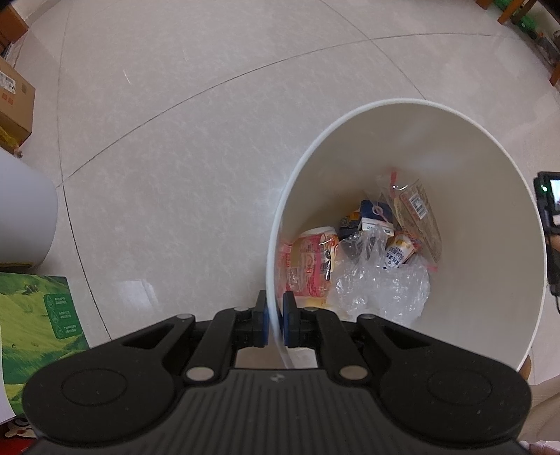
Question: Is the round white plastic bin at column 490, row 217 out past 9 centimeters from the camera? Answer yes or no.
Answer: yes

